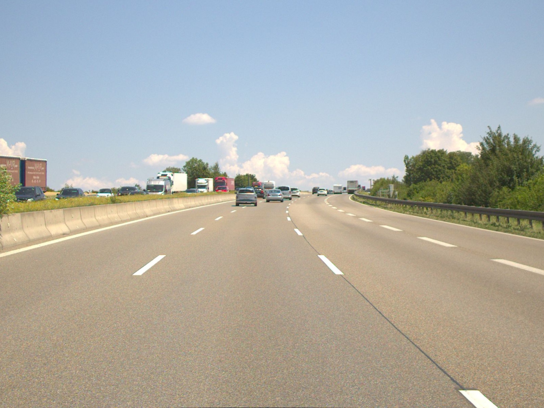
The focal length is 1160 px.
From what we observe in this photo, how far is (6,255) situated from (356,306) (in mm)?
12534

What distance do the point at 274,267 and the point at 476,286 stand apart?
16.3 feet

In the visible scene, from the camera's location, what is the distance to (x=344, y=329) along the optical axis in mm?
12752

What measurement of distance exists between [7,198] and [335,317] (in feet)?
47.2

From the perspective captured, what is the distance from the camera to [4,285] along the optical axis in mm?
17752

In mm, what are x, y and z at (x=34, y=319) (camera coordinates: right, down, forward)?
(-2741, 1324, 13385)

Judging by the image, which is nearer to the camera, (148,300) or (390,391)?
(390,391)

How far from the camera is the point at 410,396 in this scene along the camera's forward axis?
8607mm

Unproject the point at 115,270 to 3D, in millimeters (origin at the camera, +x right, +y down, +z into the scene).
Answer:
(-2831, 1195, 21002)

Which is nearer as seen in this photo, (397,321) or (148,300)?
(397,321)

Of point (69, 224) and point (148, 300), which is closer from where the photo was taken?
point (148, 300)

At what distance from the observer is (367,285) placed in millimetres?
18517

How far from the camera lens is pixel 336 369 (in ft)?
32.6

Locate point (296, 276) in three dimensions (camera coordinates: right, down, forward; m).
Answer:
(0.43, 1.24, 20.08)

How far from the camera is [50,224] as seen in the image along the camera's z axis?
114 feet

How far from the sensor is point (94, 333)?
12132 mm

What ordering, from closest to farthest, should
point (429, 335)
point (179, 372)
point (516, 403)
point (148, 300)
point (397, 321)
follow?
point (516, 403) < point (179, 372) < point (429, 335) < point (397, 321) < point (148, 300)

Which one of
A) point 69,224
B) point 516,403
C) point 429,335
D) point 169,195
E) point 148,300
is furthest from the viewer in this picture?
point 169,195

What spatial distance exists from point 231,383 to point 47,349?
2476mm

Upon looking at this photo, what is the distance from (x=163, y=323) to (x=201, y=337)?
125cm

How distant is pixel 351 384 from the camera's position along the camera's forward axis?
9.19 metres

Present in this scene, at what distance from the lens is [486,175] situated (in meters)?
71.6

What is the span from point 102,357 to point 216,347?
4.16ft
